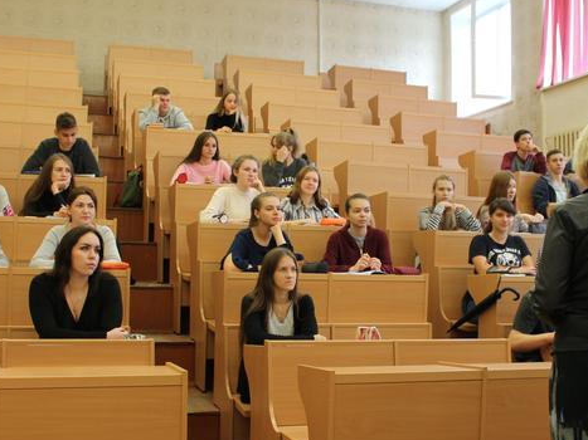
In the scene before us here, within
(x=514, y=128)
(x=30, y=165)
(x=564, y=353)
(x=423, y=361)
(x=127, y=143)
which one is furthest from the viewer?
(x=514, y=128)

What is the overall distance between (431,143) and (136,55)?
2980 mm

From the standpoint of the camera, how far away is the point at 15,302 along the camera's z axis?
10.9 ft

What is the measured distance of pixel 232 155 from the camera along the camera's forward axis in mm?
5595

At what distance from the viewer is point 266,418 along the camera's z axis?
2.65 m

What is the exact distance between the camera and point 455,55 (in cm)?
946

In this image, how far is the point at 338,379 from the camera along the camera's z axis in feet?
7.04

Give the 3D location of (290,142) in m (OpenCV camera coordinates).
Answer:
(-0.02, -0.46, 5.07)

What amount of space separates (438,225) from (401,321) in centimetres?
103

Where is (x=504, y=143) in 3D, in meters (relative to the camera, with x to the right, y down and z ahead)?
(1.74, -0.63, 6.98)

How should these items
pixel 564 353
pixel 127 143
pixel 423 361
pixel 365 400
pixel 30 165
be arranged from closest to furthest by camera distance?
pixel 564 353
pixel 365 400
pixel 423 361
pixel 30 165
pixel 127 143

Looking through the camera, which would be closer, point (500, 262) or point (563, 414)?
point (563, 414)

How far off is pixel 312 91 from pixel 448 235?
3.42 meters

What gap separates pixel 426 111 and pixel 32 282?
5551 millimetres

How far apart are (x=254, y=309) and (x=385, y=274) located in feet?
2.67

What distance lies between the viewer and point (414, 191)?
5.46 meters

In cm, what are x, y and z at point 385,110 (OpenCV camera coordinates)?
(84, -100, 769)

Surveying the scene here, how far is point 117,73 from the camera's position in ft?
24.1

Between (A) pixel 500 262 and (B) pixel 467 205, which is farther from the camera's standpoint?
(B) pixel 467 205

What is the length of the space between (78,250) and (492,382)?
1.47 metres

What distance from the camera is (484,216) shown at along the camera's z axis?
4.65 metres

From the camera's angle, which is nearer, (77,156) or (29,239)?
(29,239)

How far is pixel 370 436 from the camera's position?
2.18 meters
